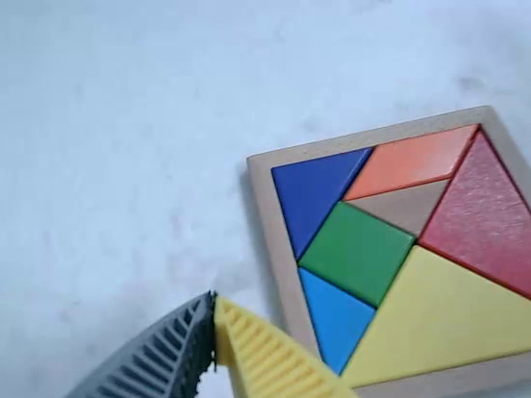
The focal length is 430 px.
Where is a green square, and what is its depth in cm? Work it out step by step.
Position in the image: (358, 252)
Endpoints: (319, 230), (396, 272)
Size in pixels = √((396 − 319)² + (272 − 230)²) = 88 px
Physical size ≈ 3.5 cm
Distance from the camera = focal length × physical size ÷ size in pixels = 430 × 3.5 ÷ 88 = 17.1 cm
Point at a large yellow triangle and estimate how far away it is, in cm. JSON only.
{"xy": [443, 316], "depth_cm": 16.7}
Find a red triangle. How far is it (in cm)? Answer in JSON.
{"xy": [482, 226], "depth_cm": 17.8}
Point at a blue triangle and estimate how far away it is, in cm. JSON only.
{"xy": [341, 317], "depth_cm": 16.6}
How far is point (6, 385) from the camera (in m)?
0.176
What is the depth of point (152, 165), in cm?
21.9
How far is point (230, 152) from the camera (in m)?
0.218
